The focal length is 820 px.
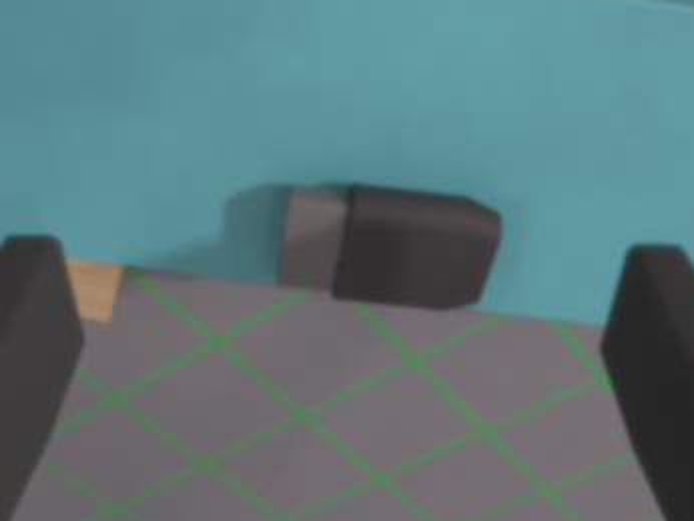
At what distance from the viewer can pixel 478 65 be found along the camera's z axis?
0.429 ft

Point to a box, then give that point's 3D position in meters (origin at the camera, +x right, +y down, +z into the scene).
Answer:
(279,61), at (-0.011, -0.032, 0.129)

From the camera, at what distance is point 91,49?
0.417ft

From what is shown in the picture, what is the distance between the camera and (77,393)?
0.227 metres

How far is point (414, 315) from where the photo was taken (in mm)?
210

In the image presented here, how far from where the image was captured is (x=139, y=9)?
0.403 feet

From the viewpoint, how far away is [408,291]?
0.494 ft

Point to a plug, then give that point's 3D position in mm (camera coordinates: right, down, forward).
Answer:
[388, 245], at (7, -3, 143)

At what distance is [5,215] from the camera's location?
14.9 cm
